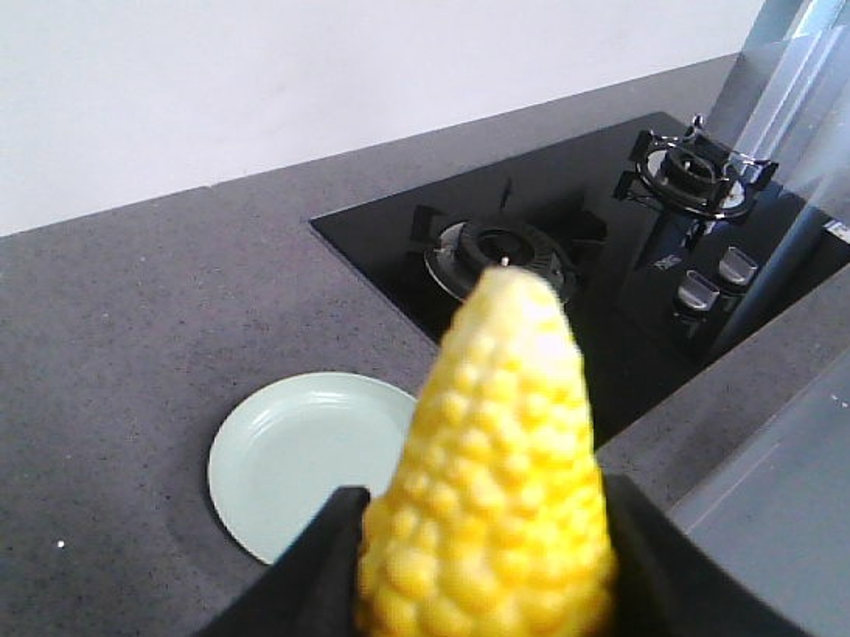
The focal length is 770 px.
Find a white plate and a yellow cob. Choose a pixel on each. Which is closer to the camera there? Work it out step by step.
White plate: at (313, 434), depth ~ 64.8 cm
Yellow cob: at (485, 606), depth ~ 9.2 cm
Comparison: 9.2 < 64.8
Closer: yellow cob
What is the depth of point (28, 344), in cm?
65.3
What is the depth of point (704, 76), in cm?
149.9
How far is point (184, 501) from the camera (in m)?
0.584
